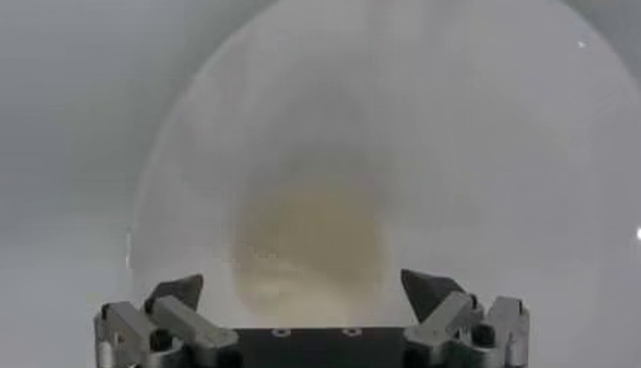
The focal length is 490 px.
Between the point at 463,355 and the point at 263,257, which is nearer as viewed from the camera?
the point at 463,355

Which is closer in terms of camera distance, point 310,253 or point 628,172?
point 310,253

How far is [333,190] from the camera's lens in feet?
0.87

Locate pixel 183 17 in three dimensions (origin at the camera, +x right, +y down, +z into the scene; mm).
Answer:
(-69, -84, 239)

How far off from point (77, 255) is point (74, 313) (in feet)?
0.10

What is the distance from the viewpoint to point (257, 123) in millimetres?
245

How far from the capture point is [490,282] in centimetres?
30.0

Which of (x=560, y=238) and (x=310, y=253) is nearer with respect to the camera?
(x=310, y=253)

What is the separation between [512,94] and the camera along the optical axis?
0.928 feet

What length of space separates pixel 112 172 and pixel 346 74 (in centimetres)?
13.0

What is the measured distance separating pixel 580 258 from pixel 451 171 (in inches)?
4.13

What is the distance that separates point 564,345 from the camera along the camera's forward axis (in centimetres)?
31.9

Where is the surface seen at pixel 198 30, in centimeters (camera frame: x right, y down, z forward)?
(-6.2, -7.8, 24.1)

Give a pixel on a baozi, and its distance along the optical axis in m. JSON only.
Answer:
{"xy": [309, 244], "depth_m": 0.266}

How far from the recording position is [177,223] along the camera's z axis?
0.24 meters

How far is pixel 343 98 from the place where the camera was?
0.26 meters

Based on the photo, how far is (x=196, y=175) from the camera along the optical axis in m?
0.24

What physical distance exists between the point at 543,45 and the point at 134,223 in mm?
236
